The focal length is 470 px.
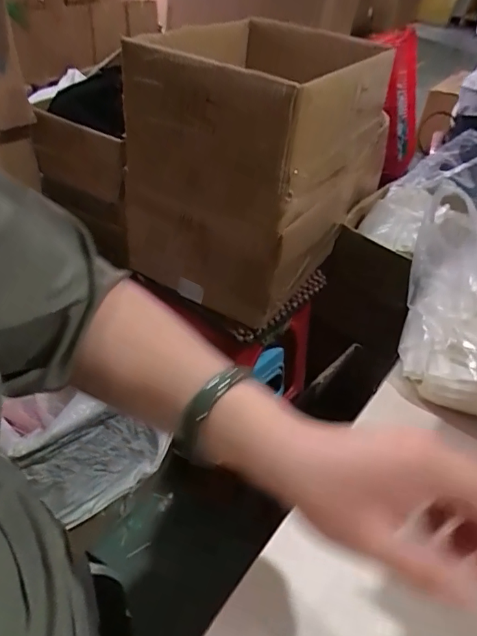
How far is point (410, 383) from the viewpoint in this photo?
529 mm

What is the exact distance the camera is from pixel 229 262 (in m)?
0.78

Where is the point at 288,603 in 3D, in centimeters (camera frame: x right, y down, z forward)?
(3.9, 22.1, 36.2)

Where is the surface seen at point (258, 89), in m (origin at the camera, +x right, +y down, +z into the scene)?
(0.024, -0.281, 0.575)

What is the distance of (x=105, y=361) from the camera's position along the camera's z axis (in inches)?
12.88

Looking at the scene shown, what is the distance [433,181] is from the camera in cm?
108.5

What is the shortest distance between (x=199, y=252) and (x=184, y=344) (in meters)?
0.49

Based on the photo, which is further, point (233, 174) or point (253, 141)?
point (233, 174)

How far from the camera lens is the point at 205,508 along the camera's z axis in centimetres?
103.1

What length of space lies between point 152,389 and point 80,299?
80 mm

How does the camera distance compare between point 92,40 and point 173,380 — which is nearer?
point 173,380

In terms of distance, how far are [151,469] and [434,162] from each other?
92.5 cm

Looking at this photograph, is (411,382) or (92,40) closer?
(411,382)

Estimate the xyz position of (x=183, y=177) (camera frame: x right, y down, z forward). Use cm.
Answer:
(-9.0, -22.9, 76.3)

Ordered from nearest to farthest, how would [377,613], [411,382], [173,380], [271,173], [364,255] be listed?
1. [173,380]
2. [377,613]
3. [411,382]
4. [271,173]
5. [364,255]

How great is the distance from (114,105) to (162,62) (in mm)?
374

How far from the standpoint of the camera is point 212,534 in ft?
3.30

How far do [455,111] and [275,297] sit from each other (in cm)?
99.6

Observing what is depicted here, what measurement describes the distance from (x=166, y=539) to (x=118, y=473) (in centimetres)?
25.8

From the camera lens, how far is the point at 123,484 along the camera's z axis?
2.903 ft

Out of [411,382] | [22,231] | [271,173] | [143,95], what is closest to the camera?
[22,231]

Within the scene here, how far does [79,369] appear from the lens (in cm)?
32.8

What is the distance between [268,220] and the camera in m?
0.67
